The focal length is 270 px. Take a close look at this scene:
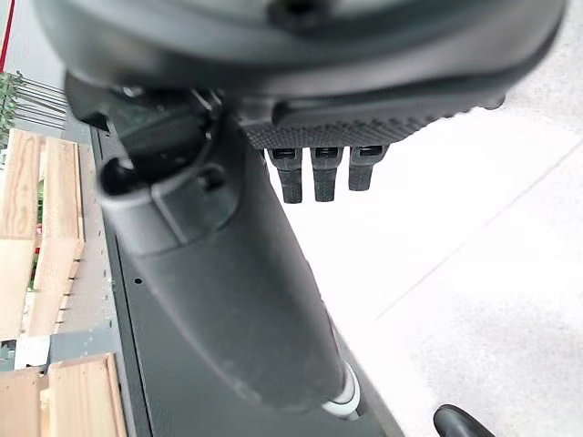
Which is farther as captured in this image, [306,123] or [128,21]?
[306,123]

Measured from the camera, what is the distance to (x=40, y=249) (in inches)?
20.81

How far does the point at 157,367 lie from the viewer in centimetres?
37.8

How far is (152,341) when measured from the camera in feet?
1.310

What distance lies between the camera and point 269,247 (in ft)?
0.213

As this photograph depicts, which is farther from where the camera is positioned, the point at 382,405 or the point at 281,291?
the point at 382,405

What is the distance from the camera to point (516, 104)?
39.3 centimetres

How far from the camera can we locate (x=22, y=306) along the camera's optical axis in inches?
21.98

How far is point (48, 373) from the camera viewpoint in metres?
0.339

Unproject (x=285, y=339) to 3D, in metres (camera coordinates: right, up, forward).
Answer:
(-0.001, -0.030, 0.072)

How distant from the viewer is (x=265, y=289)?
66mm

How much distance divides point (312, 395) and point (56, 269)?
654 millimetres

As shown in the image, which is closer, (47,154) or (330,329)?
(330,329)

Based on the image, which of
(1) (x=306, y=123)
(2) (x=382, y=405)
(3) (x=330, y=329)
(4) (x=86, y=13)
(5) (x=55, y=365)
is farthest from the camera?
(2) (x=382, y=405)

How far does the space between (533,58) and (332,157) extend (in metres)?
0.082

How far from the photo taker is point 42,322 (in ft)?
2.021

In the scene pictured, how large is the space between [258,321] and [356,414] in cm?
55.3

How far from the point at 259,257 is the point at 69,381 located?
0.430 meters

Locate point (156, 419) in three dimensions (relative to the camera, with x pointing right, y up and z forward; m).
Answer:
(-0.163, -0.235, 0.334)

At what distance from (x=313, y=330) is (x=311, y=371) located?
0.013 m

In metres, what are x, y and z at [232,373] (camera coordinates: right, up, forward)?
(-0.015, -0.039, 0.073)

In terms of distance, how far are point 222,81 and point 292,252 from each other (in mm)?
43

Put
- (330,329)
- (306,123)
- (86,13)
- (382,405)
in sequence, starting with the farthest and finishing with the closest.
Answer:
(382,405) → (330,329) → (306,123) → (86,13)
